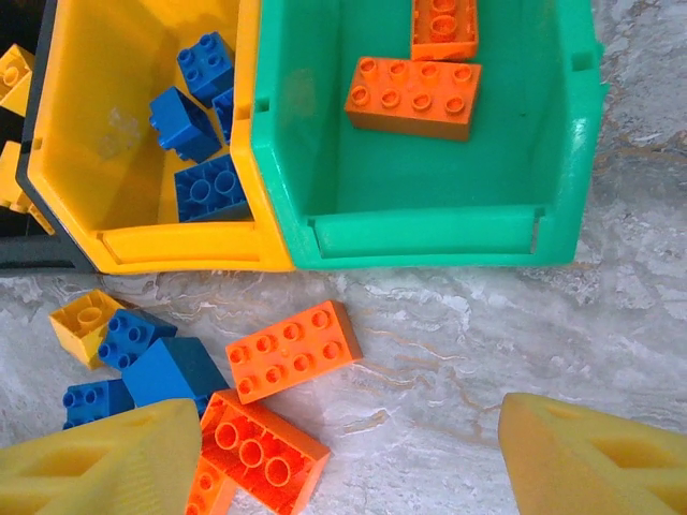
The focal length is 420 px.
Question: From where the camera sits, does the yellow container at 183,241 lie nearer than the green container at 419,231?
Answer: No

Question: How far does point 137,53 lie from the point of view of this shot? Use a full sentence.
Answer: From the look of it, point 137,53 is 25.4 centimetres from the camera.

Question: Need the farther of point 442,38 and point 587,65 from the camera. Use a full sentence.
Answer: In this photo, of point 442,38 and point 587,65, the more distant one is point 442,38.

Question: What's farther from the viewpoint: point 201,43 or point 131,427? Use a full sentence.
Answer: Looking at point 201,43 and point 131,427, the one further back is point 201,43.

